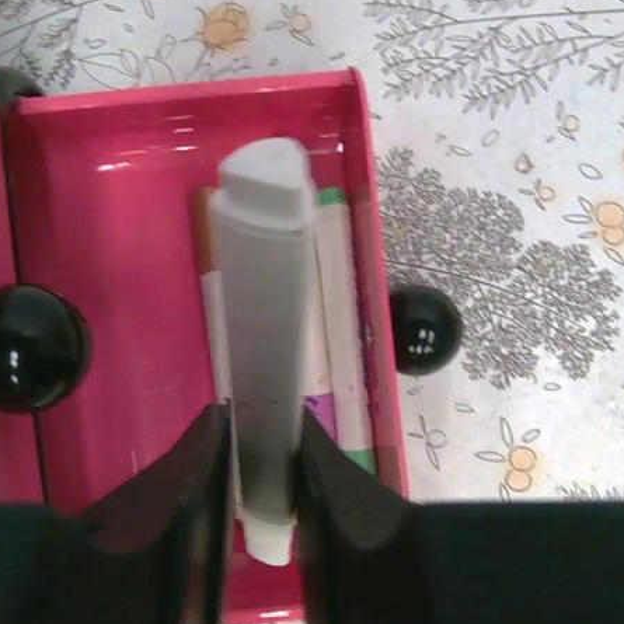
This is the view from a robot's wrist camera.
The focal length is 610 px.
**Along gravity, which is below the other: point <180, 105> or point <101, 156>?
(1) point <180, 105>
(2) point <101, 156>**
(2)

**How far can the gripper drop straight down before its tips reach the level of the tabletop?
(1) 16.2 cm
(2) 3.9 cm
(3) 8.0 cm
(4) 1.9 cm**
(3)

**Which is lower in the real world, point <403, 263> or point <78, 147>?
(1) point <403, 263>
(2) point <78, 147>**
(1)

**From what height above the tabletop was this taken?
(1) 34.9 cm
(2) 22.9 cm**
(2)

